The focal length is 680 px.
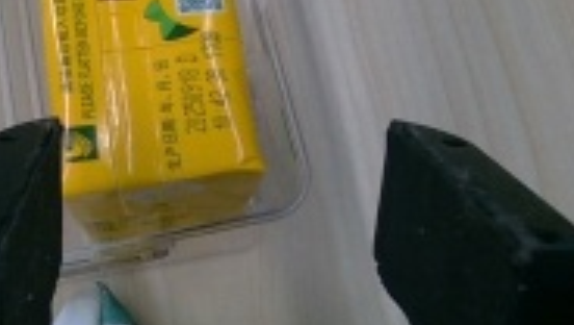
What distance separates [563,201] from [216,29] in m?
0.176

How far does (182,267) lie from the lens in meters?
0.233

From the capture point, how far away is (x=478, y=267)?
0.260 ft

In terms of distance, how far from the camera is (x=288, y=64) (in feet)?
0.850

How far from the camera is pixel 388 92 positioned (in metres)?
0.263

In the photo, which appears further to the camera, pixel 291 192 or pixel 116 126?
pixel 291 192

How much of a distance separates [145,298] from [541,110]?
161 millimetres

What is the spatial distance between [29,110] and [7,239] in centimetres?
18.3

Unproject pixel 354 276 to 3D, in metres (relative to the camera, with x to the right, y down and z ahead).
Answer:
(0.021, 0.039, 0.244)

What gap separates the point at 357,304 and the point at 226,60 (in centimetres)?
13.4

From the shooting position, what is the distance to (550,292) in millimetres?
73

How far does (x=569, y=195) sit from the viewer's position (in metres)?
0.266

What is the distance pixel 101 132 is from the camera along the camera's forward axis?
124 mm

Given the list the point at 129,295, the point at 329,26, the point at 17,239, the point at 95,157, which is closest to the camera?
the point at 17,239

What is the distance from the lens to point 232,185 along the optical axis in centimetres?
13.7

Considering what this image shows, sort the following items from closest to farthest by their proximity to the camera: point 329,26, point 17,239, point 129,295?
point 17,239
point 129,295
point 329,26

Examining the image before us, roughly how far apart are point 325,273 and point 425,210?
0.513ft

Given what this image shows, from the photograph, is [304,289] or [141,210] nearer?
[141,210]

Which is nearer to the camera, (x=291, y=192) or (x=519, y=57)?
(x=291, y=192)

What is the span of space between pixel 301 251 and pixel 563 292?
0.564 ft

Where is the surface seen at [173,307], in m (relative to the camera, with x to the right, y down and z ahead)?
(-0.039, 0.049, 0.230)

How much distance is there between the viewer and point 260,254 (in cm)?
24.0

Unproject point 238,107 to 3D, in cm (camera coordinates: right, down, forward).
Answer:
(-1.0, -1.0, 13.0)
